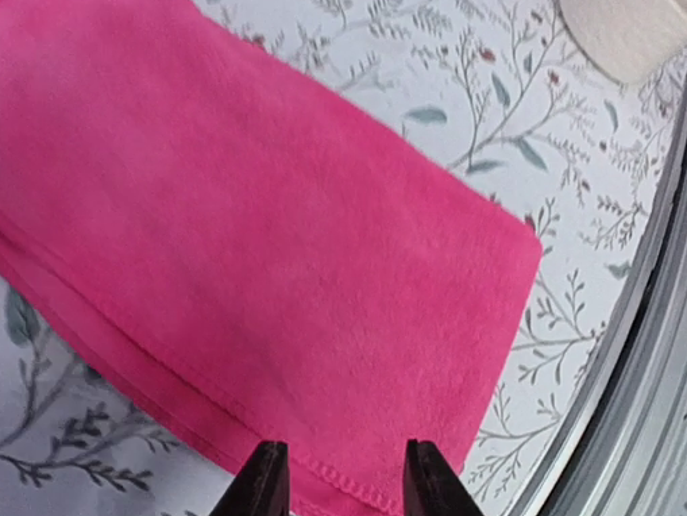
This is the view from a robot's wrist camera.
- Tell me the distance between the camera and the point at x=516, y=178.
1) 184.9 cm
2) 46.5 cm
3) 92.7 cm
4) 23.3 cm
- 4) 23.3 cm
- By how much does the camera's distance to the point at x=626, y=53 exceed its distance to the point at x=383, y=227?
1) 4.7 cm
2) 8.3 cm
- 2) 8.3 cm
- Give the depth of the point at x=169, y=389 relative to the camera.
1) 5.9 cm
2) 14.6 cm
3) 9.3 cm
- 2) 14.6 cm
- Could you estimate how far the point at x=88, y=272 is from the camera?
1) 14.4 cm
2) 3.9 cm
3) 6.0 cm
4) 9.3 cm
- 1) 14.4 cm
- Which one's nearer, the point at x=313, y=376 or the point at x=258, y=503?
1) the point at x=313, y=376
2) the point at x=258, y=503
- 2) the point at x=258, y=503
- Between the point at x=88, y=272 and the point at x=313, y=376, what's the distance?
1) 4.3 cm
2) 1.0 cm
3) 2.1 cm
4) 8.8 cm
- 4) 8.8 cm
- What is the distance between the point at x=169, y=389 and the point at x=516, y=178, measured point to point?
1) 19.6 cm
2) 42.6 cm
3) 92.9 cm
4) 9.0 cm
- 1) 19.6 cm
